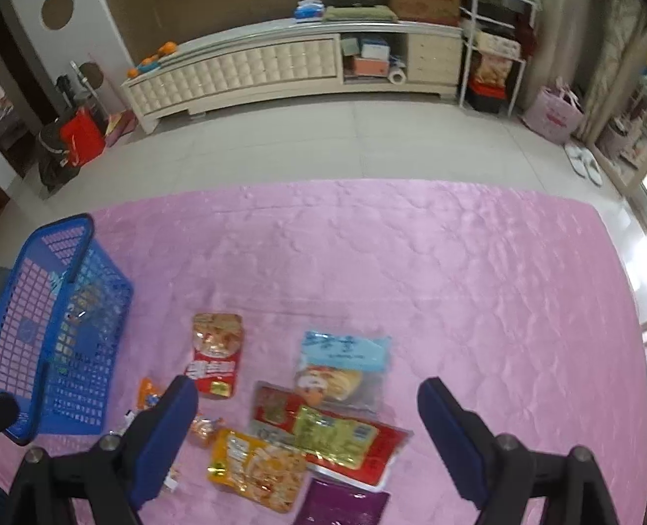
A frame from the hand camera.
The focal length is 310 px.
Checking: how far is the pink tablecloth at (454, 282) from my camera right now? [m] Answer: 0.318 m
depth from camera for the light blue packet at (346, 361)
[m] Answer: 0.251 m
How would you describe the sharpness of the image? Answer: The image is somewhat soft, with fine details appearing slightly blurred.
What distance is the yellow packet at (256, 469) from the camera at? [m] Answer: 0.225 m
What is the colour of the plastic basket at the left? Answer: Blue
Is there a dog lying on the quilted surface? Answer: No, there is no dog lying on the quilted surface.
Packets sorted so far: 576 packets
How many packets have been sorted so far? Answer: So far, 576 packets have been sorted.
Which of the long white cabinet at (256, 74) and the basket at (58, 326) is at the front, depth-wise? Answer: the basket
